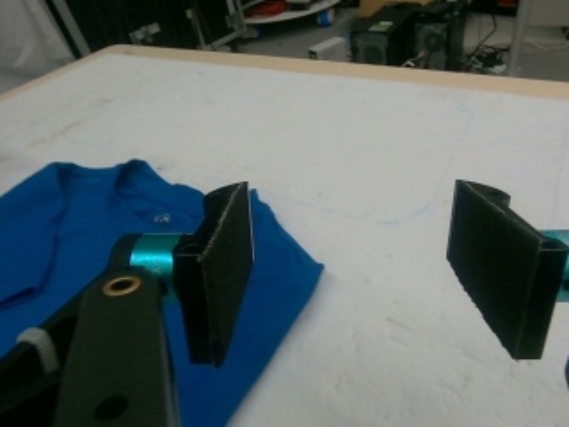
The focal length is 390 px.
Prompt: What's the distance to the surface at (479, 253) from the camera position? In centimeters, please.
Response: 8.8 cm.

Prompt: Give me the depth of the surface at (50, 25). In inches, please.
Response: 63.7 in.

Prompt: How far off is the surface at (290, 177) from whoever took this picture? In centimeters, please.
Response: 30.4 cm.

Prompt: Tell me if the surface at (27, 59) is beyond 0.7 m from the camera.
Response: Yes.

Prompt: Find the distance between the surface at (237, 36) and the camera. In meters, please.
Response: 2.471 m.

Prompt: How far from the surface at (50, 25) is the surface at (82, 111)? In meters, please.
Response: 1.472 m.

